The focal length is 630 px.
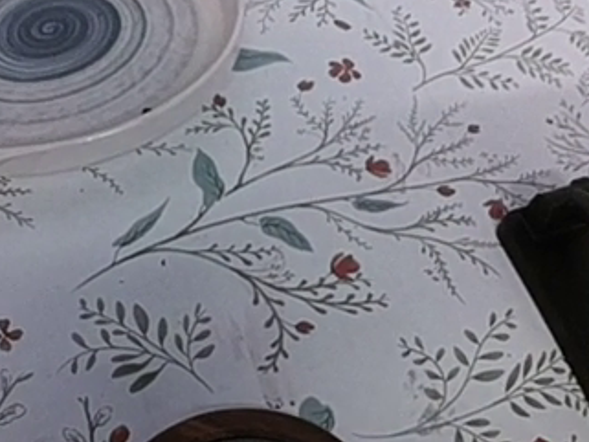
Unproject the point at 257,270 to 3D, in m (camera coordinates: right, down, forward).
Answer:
(-0.014, 0.018, 0.232)

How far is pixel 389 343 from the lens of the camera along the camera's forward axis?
0.222 meters

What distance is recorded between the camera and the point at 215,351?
0.212 meters

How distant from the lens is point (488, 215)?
10.32 inches

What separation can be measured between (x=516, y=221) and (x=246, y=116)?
12.5 centimetres

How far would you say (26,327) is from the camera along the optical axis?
0.675 ft

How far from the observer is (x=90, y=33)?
0.278 meters

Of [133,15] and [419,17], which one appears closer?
[133,15]

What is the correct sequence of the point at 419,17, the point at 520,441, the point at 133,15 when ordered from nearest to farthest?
the point at 520,441 → the point at 133,15 → the point at 419,17

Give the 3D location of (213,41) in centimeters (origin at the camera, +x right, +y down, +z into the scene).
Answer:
(-3.7, -8.3, 28.1)

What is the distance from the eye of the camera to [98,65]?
0.266 m

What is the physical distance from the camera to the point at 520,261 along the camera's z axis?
0.809ft

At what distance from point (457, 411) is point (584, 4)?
0.306 m

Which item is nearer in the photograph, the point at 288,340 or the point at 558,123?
the point at 288,340

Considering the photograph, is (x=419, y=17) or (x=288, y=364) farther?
(x=419, y=17)

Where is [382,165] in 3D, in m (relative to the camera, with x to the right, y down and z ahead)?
(0.038, -0.024, 0.268)

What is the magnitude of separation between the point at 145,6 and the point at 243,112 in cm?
7.9

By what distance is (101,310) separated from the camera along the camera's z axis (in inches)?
8.42

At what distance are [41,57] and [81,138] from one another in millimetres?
74

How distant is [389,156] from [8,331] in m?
0.172

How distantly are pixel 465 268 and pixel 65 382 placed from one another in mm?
158

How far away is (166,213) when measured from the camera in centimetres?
24.0

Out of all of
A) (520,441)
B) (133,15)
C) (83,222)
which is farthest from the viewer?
(133,15)
